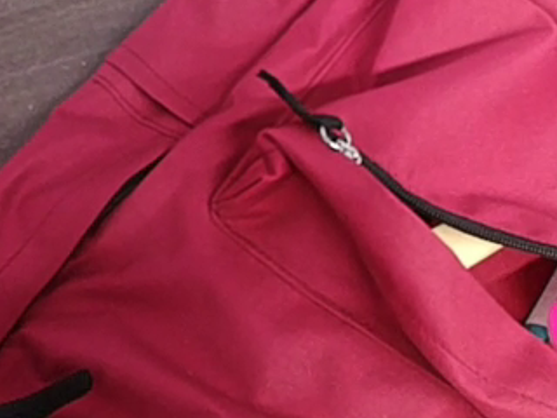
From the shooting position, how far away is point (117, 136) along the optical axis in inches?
9.47

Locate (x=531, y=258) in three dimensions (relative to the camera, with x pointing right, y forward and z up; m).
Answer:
(0.103, 0.224, -0.021)

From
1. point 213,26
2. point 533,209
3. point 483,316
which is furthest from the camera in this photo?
point 213,26

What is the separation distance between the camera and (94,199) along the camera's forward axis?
0.22 metres

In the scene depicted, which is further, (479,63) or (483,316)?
(479,63)

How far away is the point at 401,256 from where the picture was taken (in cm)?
18.7

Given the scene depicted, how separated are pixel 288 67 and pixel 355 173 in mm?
90

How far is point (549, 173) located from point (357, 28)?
0.373 ft

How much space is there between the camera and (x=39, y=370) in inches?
7.27

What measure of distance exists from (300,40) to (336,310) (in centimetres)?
12.7

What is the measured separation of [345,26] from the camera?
272 millimetres

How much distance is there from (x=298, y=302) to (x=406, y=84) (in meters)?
0.09

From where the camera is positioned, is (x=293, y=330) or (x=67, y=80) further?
(x=67, y=80)

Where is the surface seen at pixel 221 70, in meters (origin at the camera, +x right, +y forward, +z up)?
(-0.026, 0.261, 0.063)

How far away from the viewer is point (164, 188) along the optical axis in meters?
0.22

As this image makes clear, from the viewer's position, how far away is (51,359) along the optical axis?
187mm

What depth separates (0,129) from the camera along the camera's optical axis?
0.25 metres

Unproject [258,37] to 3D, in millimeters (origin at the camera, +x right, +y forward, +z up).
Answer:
(-9, 269, 81)

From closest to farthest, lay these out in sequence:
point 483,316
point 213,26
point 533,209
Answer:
point 483,316, point 533,209, point 213,26

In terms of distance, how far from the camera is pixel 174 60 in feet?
0.84

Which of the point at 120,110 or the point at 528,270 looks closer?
the point at 528,270

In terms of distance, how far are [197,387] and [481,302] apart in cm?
9.9

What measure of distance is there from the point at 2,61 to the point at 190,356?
0.573 feet
